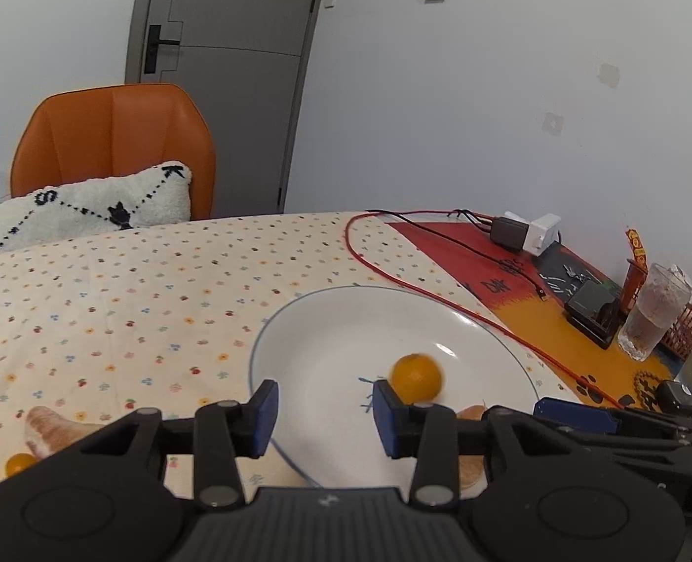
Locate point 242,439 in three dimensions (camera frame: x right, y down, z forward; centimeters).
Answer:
(-2.9, 4.4, 9.3)

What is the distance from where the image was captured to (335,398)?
248mm

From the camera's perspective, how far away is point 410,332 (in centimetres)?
31.1

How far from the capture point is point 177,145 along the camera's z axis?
72.9 cm

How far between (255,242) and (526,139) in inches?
29.79

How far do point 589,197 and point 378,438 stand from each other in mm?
776

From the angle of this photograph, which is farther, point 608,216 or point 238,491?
point 608,216

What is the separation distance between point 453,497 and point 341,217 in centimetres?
50.5

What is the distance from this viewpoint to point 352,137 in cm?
143.3

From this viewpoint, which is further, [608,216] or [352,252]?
[608,216]

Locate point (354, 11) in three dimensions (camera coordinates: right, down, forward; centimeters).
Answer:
(5.4, -116.7, 127.0)

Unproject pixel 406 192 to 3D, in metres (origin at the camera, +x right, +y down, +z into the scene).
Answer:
(0.209, -0.304, 1.221)

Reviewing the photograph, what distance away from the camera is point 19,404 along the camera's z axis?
0.553 ft

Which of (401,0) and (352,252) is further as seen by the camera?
(401,0)

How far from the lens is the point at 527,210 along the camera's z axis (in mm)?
848

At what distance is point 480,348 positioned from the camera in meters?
0.292

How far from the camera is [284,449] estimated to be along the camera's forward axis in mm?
170

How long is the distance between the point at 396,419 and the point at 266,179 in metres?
1.973

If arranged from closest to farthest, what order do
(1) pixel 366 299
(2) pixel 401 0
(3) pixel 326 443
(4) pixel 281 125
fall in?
(3) pixel 326 443
(1) pixel 366 299
(2) pixel 401 0
(4) pixel 281 125

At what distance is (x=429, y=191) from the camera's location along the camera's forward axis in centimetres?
113.4

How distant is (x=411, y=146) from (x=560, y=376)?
100.1 cm

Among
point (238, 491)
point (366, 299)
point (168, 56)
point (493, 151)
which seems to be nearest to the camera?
point (238, 491)

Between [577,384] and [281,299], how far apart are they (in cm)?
32.6
